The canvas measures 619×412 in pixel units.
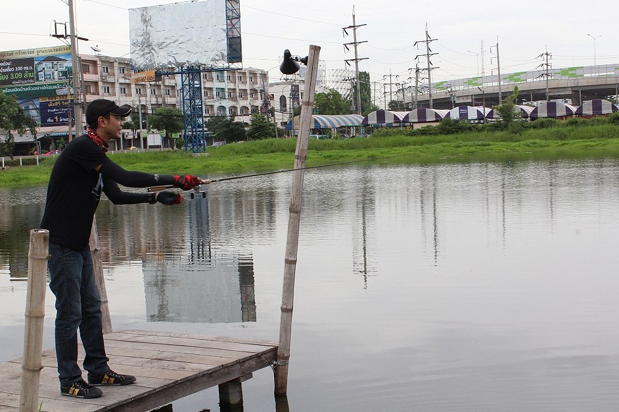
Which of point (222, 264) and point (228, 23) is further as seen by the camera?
point (228, 23)

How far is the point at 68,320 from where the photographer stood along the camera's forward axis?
15.8 ft

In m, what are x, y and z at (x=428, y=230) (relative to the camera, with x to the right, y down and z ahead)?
(2.15, 0.45, 13.99)

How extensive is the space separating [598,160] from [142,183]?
104ft

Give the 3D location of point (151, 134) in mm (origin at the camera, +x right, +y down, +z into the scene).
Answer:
(-14506, -6576, 71528)

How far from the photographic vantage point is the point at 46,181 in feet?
127

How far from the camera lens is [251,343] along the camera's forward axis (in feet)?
20.0

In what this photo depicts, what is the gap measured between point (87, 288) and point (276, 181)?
26.5m

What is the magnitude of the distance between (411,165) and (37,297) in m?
34.4

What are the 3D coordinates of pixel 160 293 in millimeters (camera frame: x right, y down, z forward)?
(-1873, 1095, 9772)

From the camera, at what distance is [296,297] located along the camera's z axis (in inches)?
360

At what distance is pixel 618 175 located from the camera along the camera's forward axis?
2455 centimetres

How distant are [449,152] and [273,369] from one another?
42.3 meters

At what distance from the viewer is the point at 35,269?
3906 mm

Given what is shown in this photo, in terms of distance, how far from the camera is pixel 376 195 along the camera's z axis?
869 inches

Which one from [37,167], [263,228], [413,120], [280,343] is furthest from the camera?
[413,120]

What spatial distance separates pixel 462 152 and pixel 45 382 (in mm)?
43617

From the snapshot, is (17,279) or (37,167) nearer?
(17,279)

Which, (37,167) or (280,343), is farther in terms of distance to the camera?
(37,167)

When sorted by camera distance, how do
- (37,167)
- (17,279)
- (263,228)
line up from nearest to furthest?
(17,279) < (263,228) < (37,167)

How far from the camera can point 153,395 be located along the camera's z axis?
4.98 m

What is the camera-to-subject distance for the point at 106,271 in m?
11.5

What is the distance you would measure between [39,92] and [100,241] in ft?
193
